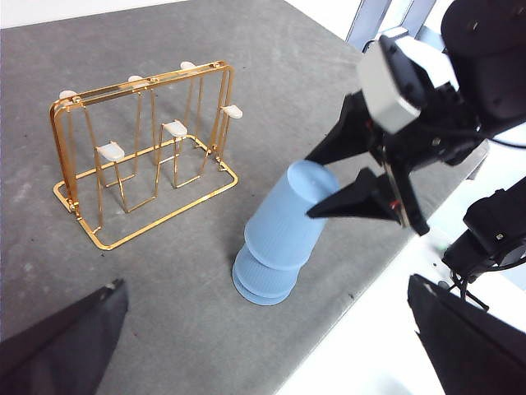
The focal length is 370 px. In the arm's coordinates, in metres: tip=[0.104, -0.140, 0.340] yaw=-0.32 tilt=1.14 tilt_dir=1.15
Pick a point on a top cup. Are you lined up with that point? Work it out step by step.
Top cup: pixel (287, 219)
Spot straight below the gripper: below the image
Error right in the image ≈ 0.052 m
Error up in the image ≈ 0.175 m
Image right, in the arm's axes = (cos(yaw), sin(yaw)) = (cos(-0.32), sin(-0.32)) = (0.949, -0.315)
Image up, in the arm's axes = (-sin(yaw), cos(yaw)) = (0.315, 0.949)
Move = error right · image right + error up · image up = 0.052 · (0.949, -0.315) + 0.175 · (0.315, 0.949) = (0.104, 0.150) m
Goal = tip + move = (0.104, -0.140) + (0.104, 0.150) = (0.208, 0.010) m
Distance to move = √(0.104² + 0.150²) = 0.183 m
Lined up (within 0.02 m)? 0.183 ≥ 0.02, so no
